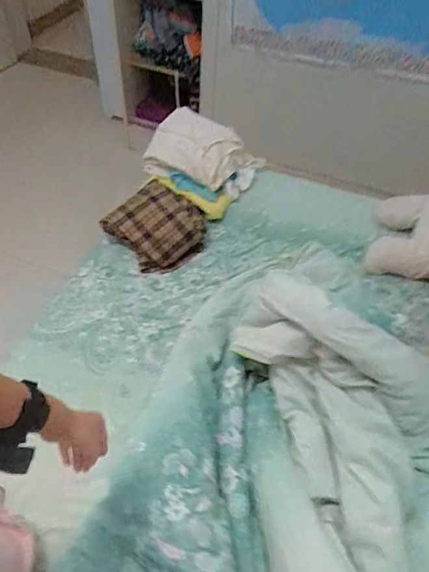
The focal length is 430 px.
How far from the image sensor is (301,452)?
806mm

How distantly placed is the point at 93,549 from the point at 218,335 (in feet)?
1.57

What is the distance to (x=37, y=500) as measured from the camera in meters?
0.83

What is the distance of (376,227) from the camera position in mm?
1329

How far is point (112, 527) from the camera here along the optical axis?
71.7 centimetres

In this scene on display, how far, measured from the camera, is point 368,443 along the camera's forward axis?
80.4 centimetres

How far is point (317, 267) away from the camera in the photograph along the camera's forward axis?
1.10 m

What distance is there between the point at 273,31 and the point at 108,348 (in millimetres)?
1647

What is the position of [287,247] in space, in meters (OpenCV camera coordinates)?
(0.215, -0.112, 1.275)

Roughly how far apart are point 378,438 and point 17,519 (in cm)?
66.4

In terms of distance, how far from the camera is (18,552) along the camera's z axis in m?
0.68

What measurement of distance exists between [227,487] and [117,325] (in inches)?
18.44

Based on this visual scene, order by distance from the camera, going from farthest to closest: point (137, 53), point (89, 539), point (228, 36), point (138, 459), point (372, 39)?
point (137, 53), point (228, 36), point (372, 39), point (138, 459), point (89, 539)

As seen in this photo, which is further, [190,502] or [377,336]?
[377,336]

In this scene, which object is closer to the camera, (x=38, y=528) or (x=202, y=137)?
(x=38, y=528)

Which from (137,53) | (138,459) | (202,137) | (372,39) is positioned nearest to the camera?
(138,459)

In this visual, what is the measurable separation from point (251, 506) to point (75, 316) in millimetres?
599

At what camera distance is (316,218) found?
1.33 m

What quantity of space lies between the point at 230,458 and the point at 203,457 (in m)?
0.05

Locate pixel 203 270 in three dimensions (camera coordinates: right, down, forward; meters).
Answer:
(-0.029, -0.044, 1.191)

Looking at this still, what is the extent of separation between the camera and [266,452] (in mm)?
796

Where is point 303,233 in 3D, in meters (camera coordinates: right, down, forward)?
(0.268, -0.157, 1.302)
